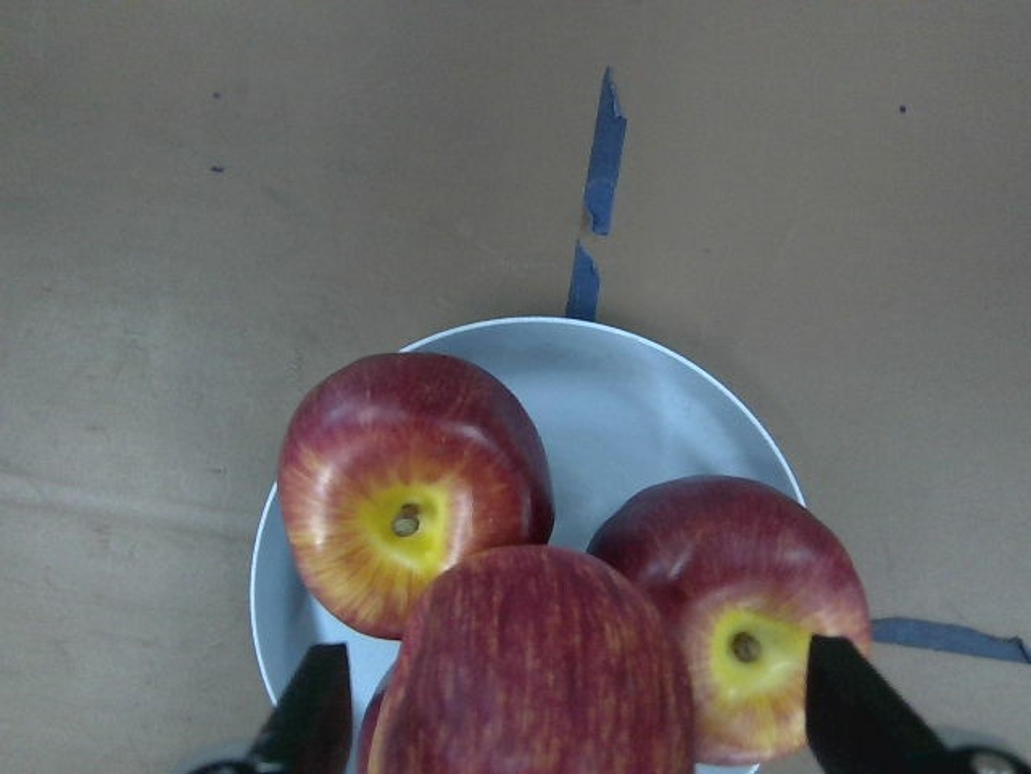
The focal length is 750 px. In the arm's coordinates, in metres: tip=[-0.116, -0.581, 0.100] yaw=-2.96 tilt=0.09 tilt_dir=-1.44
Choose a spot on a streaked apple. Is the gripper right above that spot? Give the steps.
Streaked apple: at (413, 463)
Where the gripper would land: (574, 658)
Gap right in the picture: about -0.037 m
Gap up in the picture: about 0.040 m
Picture right, in the arm's axes = (cos(yaw), sin(yaw)) = (cos(-2.96), sin(-2.96)) = (-0.984, -0.181)
Picture up, in the arm's axes = (-sin(yaw), cos(yaw)) = (0.181, -0.984)
Move = gap right * picture right + gap up * picture up = -0.037 * (-0.984, -0.181) + 0.040 * (0.181, -0.984) = (0.044, -0.033) m
New position = tip + move = (-0.116, -0.581) + (0.044, -0.033) = (-0.072, -0.614) m
Length of the move = sqrt(0.044^2 + (-0.033)^2) = 0.055 m
Lined up (within 0.02 m)? 0.055 >= 0.02, so no
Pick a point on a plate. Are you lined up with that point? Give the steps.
Plate: at (629, 415)
Where the gripper would land: (574, 658)
Gap right in the picture: about 0.023 m
Gap up in the picture: about 0.049 m
Picture right, in the arm's axes = (cos(yaw), sin(yaw)) = (cos(-2.96), sin(-2.96)) = (-0.984, -0.181)
Picture up, in the arm's axes = (-sin(yaw), cos(yaw)) = (0.181, -0.984)
Move = gap right * picture right + gap up * picture up = 0.023 * (-0.984, -0.181) + 0.049 * (0.181, -0.984) = (-0.014, -0.052) m
New position = tip + move = (-0.116, -0.581) + (-0.014, -0.052) = (-0.130, -0.633) m
Length of the move = sqrt((-0.014)^2 + (-0.052)^2) = 0.054 m
Lined up (within 0.02 m)? 0.054 >= 0.02, so no
